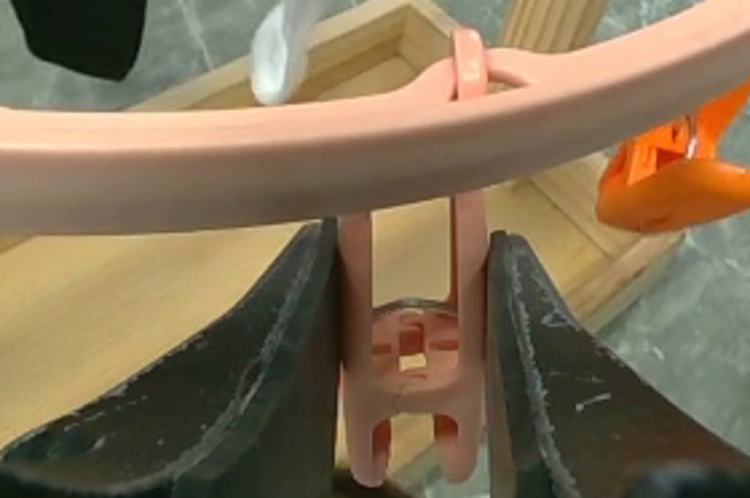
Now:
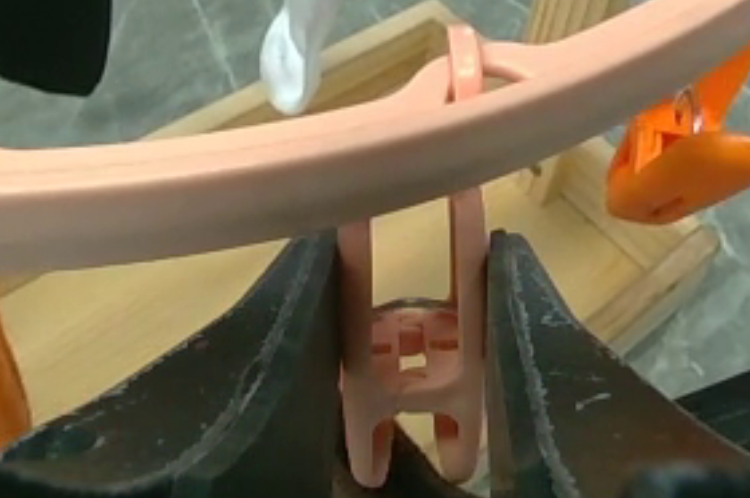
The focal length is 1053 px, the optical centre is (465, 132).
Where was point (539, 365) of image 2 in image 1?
on the gripper
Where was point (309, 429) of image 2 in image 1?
on the gripper
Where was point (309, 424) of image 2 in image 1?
on the gripper
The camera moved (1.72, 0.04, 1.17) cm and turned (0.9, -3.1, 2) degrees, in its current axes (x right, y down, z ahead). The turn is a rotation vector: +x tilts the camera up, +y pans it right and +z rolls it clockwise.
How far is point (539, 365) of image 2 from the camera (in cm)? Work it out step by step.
Match in image 1: it moves with the camera, so can't triangulate
Estimated depth ≈ 9.6 cm
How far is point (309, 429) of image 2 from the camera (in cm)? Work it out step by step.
Match in image 1: it moves with the camera, so can't triangulate
Estimated depth ≈ 10.9 cm
